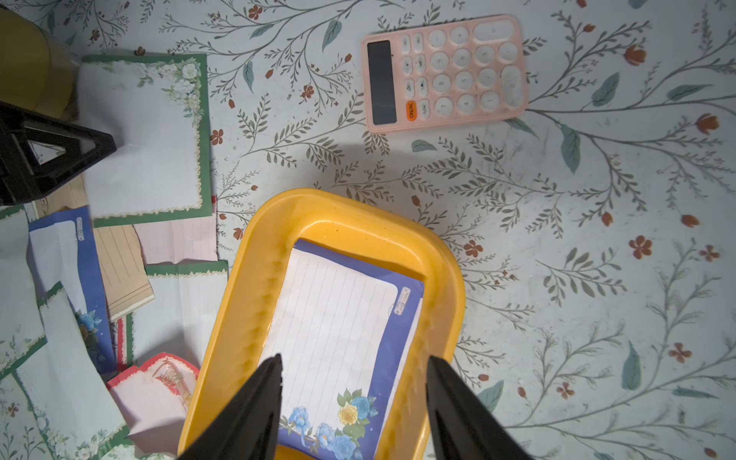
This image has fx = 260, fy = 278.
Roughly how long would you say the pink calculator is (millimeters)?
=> Approx. 139 millimetres.
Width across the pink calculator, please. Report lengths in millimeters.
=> Approx. 86 millimetres.
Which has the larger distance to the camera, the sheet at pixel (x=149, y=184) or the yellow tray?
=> The sheet.
